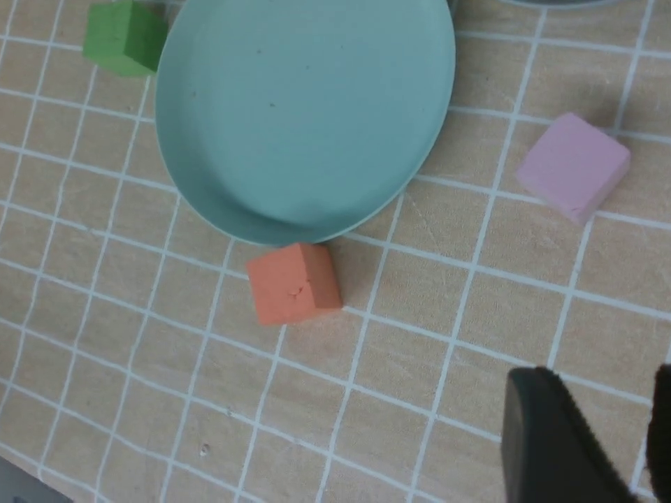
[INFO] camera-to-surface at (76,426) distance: 41.9 cm
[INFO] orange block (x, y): (294,283)
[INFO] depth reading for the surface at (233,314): 38.0 cm
